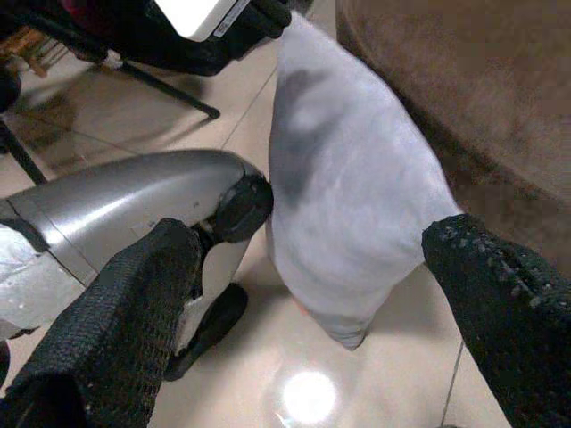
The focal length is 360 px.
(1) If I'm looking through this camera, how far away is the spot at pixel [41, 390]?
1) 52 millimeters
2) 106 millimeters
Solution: 1) 52 millimeters
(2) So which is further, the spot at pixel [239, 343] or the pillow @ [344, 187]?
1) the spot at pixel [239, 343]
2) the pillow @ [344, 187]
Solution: 1) the spot at pixel [239, 343]
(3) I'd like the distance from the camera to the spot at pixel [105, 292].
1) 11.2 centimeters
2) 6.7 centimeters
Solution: 2) 6.7 centimeters
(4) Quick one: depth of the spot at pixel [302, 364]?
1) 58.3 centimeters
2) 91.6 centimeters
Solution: 1) 58.3 centimeters
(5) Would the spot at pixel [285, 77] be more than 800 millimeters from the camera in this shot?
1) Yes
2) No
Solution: 2) No
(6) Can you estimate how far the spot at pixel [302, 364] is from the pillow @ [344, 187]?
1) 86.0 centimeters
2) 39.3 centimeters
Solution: 2) 39.3 centimeters
